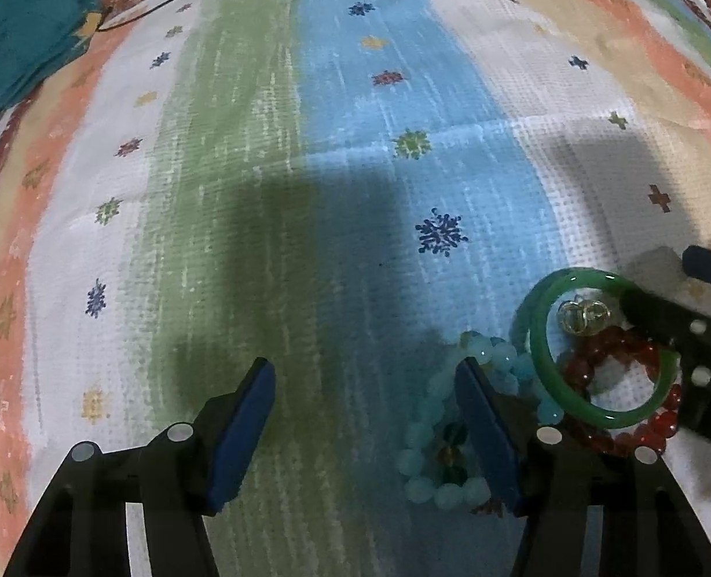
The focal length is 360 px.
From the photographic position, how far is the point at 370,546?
113 mm

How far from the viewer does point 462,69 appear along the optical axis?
19.2 centimetres

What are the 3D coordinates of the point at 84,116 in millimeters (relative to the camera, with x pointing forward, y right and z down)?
(234, -259, -160)

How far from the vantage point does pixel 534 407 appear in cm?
12.4

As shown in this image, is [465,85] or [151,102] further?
[151,102]

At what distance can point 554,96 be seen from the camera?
0.176m

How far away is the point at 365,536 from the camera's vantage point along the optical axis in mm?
115

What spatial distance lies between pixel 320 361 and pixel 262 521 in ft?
0.241

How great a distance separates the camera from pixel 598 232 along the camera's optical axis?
14.5 centimetres

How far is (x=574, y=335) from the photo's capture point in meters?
0.134

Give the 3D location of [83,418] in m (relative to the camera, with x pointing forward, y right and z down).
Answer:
(0.140, -0.146, 0.071)

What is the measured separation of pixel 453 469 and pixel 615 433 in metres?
0.076

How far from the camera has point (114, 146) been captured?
0.677 feet

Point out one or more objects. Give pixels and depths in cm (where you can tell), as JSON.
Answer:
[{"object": "green bangle", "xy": [544, 359]}, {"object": "red bead bracelet", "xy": [637, 434]}, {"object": "striped patterned cloth", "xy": [336, 139], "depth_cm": 18.3}, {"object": "pale blue bead bracelet", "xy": [450, 498]}, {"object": "teal cloth", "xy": [11, 46]}]

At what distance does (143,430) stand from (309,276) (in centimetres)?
10.9

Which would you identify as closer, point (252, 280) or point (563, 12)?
point (252, 280)

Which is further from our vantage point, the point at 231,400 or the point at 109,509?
the point at 231,400

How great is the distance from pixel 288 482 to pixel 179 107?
0.247 m
